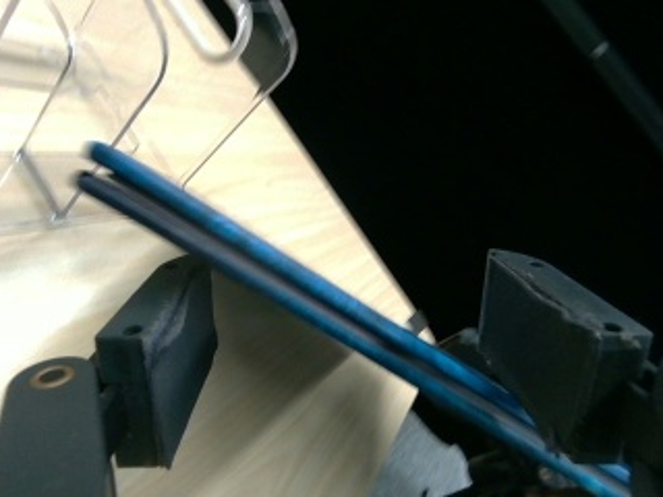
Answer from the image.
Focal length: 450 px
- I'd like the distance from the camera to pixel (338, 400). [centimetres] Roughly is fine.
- ~35 centimetres
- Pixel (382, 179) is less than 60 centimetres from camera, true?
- Nope
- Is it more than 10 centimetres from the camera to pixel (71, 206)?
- Yep
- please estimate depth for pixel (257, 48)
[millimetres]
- ~253 millimetres
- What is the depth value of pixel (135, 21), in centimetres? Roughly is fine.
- ~22 centimetres
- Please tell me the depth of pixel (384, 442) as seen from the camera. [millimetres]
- ~369 millimetres
